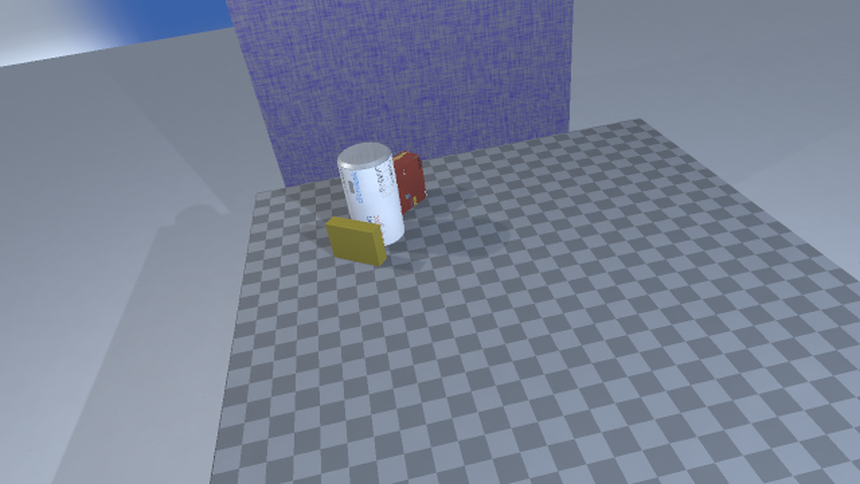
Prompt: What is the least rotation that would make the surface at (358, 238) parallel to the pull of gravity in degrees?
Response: 0°

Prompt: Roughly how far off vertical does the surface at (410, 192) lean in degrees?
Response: 0°

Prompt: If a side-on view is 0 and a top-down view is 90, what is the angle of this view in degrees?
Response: 36°

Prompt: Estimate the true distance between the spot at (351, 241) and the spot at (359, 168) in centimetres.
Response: 9.2 cm

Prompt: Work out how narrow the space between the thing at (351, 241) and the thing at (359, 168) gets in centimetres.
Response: 0.9 cm

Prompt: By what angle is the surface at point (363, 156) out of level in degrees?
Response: 1°

